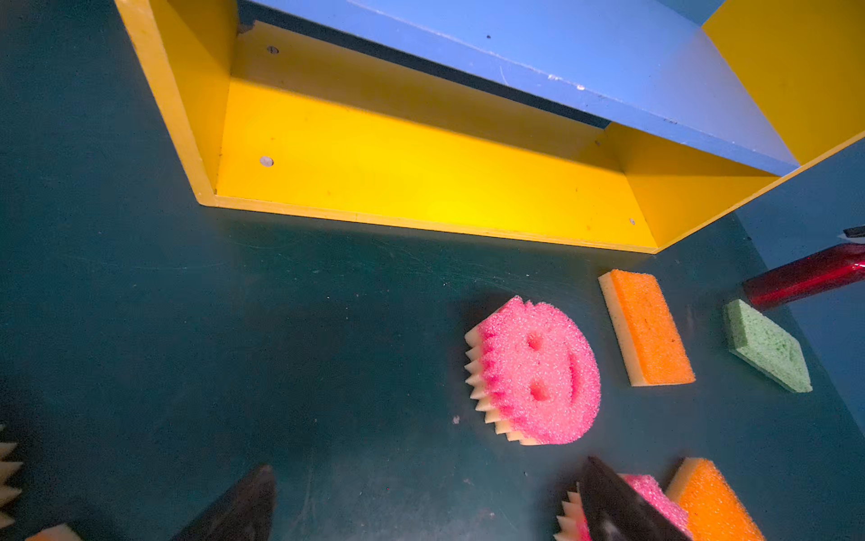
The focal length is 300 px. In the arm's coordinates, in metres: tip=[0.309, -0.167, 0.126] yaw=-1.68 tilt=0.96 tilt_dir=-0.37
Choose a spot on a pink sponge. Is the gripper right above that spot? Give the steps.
Pink sponge: pixel (533, 367)
Where the gripper would land: (358, 466)
Offset right in the image ≈ 0.114 m
Offset up in the image ≈ 0.059 m
Image right, in the arm's axes = (cos(yaw), sin(yaw)) = (cos(-1.68), sin(-1.68)) = (-0.109, -0.994)
Image up, in the arm's axes = (-sin(yaw), cos(yaw)) = (0.994, -0.109)
Move = offset right · image right + offset up · image up = 0.114 · (-0.109, -0.994) + 0.059 · (0.994, -0.109) = (0.046, -0.120) m
Goal = tip + move = (0.309, -0.167) + (0.046, -0.120) = (0.355, -0.287) m
Length of the move = √(0.046² + (-0.120)²) = 0.129 m
Lined up (within 0.02 m)? 0.129 ≥ 0.02, so no
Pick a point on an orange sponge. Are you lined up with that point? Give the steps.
Orange sponge: pixel (650, 341)
Where the gripper would land: (358, 466)
Offset right in the image ≈ 0.279 m
Offset up in the image ≈ 0.101 m
Image right, in the arm's axes = (cos(yaw), sin(yaw)) = (cos(-1.68), sin(-1.68)) = (-0.109, -0.994)
Image up, in the arm's axes = (-sin(yaw), cos(yaw)) = (0.994, -0.109)
Move = offset right · image right + offset up · image up = 0.279 · (-0.109, -0.994) + 0.101 · (0.994, -0.109) = (0.070, -0.288) m
Goal = tip + move = (0.309, -0.167) + (0.070, -0.288) = (0.379, -0.455) m
Length of the move = √(0.070² + (-0.288)²) = 0.296 m
Lined up (within 0.02 m)? 0.296 ≥ 0.02, so no
